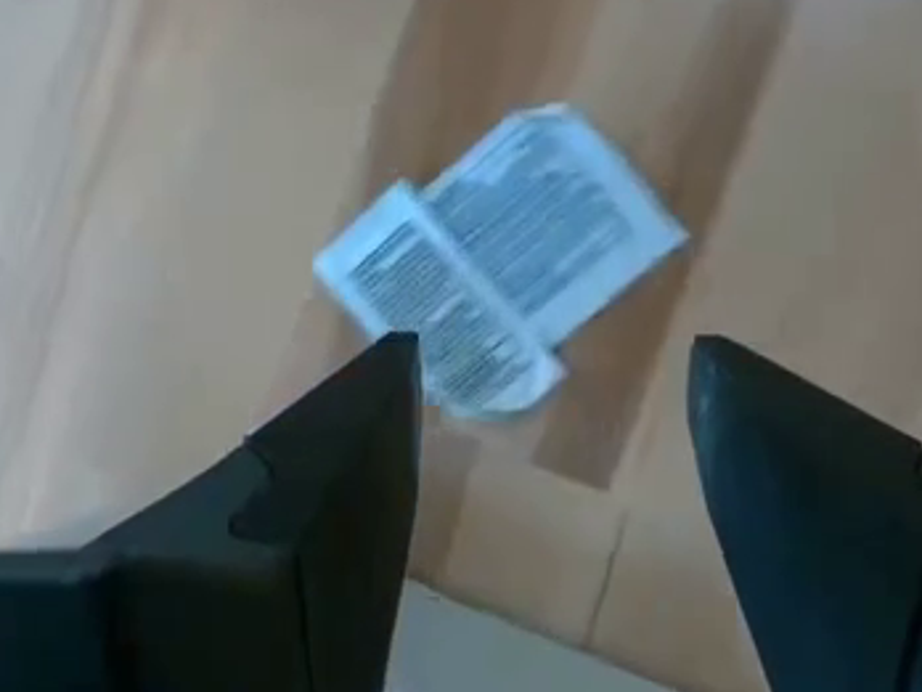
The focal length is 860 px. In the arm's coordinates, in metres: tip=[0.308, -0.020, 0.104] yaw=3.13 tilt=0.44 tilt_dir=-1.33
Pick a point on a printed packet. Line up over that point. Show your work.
Printed packet: at (504, 258)
Going straight down, the gripper lands at: (580, 343)
Offset right in the image ≈ -0.018 m
Offset up in the image ≈ 0.021 m
Image right, in the arm's axes = (cos(yaw), sin(yaw)) = (cos(3.13), sin(3.13)) = (-1.000, 0.012)
Image up, in the arm's axes = (-sin(yaw), cos(yaw)) = (-0.012, -1.000)
Move = offset right × image right + offset up × image up = -0.018 × (-1.000, 0.012) + 0.021 × (-0.012, -1.000) = (0.018, -0.021) m
New position = tip + move = (0.308, -0.020) + (0.018, -0.021) = (0.326, -0.041) m
Length of the move = √(0.018² + (-0.021)²) = 0.028 m
Lined up before the move (within 0.02 m)? 0.028 ≥ 0.02, so no
